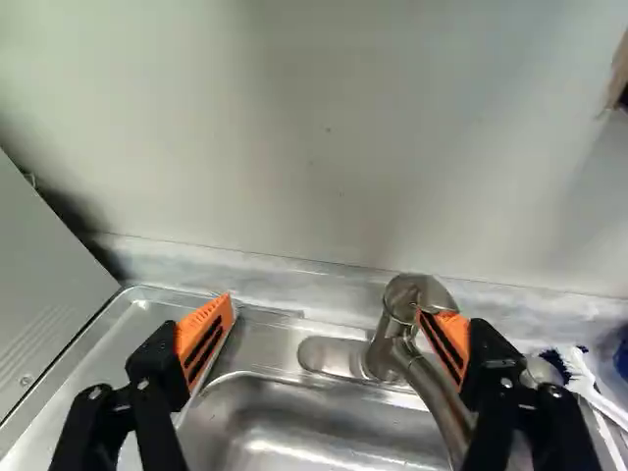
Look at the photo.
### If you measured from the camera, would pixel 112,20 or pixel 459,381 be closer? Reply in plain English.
It's pixel 459,381.

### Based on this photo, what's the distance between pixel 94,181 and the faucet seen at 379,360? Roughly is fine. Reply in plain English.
Estimated: 20 inches.

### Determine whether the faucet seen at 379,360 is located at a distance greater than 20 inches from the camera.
no

